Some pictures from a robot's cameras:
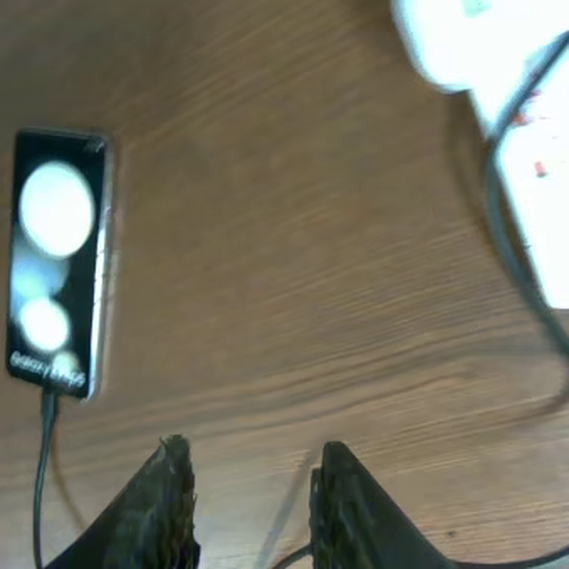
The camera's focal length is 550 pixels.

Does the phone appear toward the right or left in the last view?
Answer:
Left
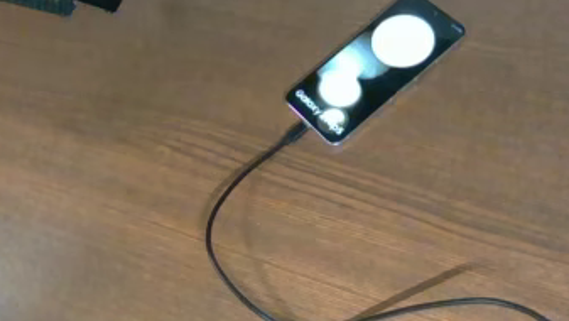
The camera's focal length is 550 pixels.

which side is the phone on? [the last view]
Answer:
Right
